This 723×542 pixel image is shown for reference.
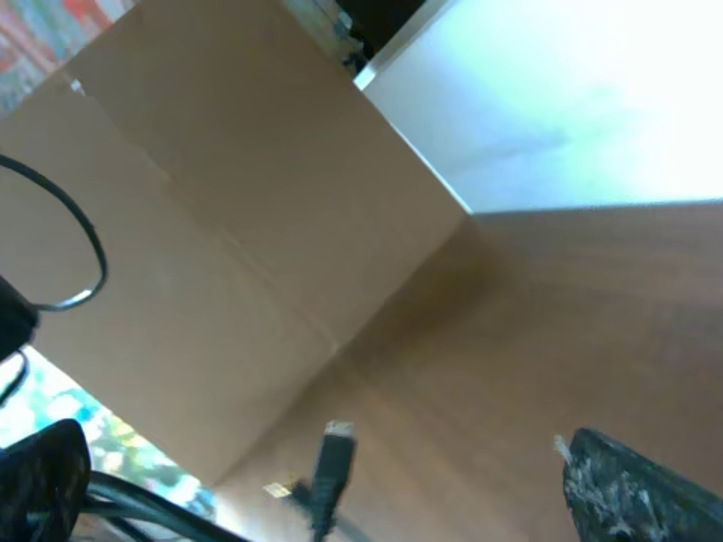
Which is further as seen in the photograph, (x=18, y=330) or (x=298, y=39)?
(x=298, y=39)

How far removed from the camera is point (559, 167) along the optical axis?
0.75m

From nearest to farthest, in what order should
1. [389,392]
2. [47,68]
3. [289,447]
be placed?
[389,392]
[289,447]
[47,68]

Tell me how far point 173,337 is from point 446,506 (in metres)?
0.63

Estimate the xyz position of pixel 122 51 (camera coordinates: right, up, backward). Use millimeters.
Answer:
(-447, 410, -883)

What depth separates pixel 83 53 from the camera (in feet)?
2.84

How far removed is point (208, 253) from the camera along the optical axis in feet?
3.10

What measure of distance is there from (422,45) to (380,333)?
1.696 ft

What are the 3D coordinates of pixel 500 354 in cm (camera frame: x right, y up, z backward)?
(18.0, -10.9, -64.7)

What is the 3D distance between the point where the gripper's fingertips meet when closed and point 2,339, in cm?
21.6

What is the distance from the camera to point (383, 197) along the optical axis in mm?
1035

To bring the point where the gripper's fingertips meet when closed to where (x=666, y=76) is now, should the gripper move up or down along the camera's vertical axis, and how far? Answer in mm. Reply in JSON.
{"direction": "up", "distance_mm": 232}

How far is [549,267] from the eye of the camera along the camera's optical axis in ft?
2.37

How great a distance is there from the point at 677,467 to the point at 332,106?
32.78 inches

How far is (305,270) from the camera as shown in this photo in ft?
3.28

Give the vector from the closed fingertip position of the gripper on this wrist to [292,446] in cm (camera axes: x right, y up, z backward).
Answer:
(-11.8, -28.0, -77.7)

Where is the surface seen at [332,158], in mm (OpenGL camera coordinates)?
(-62, 229, -1000)

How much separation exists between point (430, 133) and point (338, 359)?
1.599ft

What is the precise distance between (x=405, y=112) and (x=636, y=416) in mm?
687

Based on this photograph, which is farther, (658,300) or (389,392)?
(389,392)

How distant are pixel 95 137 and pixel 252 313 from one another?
44.3cm

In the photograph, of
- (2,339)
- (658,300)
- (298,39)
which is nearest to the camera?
(2,339)

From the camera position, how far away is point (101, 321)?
2.938ft

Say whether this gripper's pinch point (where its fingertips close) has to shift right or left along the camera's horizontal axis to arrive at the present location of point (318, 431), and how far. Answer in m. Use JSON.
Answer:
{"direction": "left", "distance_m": 0.070}

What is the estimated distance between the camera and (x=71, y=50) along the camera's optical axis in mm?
2170

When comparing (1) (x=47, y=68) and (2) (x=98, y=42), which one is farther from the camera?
(1) (x=47, y=68)

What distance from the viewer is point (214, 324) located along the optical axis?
95.7 centimetres
